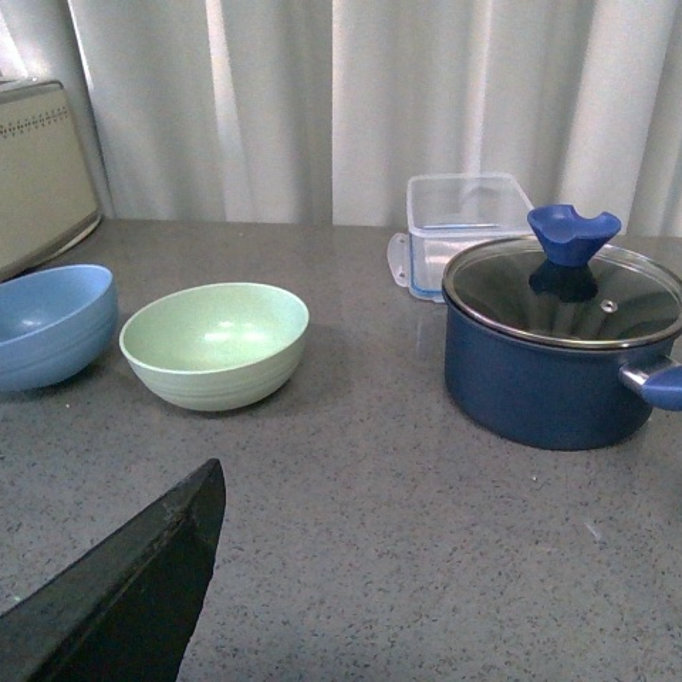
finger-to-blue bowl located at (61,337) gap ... 15.2 inches.
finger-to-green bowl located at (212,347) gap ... 16.0 inches.
